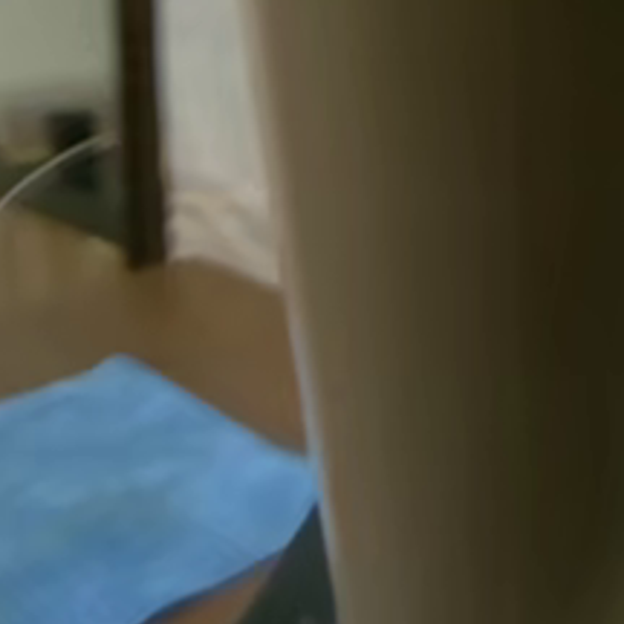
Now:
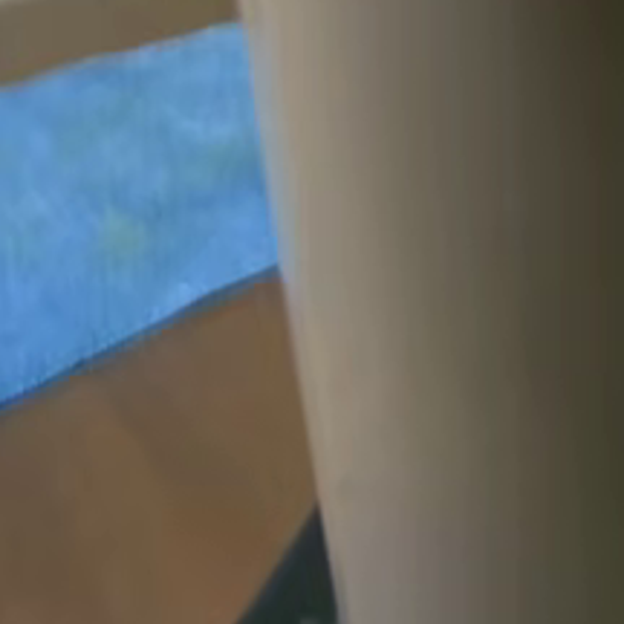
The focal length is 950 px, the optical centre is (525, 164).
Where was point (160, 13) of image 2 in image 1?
[11, 368]
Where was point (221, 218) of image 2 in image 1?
[67, 590]
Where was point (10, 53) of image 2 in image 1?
out of view
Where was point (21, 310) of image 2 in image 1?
out of view
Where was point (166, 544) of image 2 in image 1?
out of view
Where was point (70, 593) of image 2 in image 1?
out of view
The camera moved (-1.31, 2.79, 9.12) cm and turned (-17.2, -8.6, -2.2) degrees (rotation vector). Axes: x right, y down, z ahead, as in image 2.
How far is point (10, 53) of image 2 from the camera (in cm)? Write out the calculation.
Match in image 1: out of view, so can't triangulate
Estimated depth ≈ 68.3 cm
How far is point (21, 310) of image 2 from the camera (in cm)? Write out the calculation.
Match in image 1: out of view, so can't triangulate
Estimated depth ≈ 41.6 cm
